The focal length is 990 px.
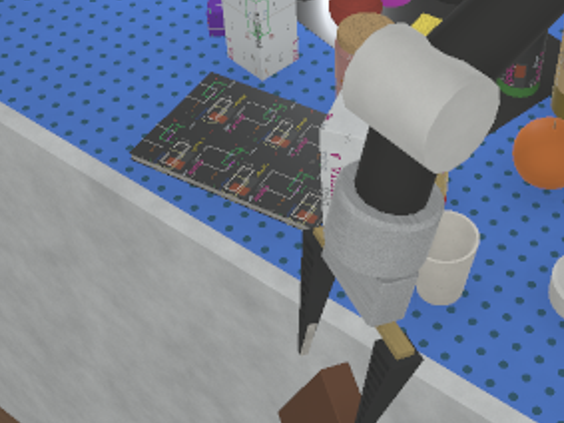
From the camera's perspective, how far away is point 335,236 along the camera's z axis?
0.607 metres

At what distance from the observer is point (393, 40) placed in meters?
0.546

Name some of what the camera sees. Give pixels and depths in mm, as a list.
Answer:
- book (242, 150): 1176 mm

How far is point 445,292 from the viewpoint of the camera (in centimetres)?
99.9

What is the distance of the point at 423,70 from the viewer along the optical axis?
52.8cm

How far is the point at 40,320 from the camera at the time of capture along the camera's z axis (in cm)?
132.9

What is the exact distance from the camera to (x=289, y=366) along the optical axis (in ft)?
3.054

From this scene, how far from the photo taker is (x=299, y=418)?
757 millimetres
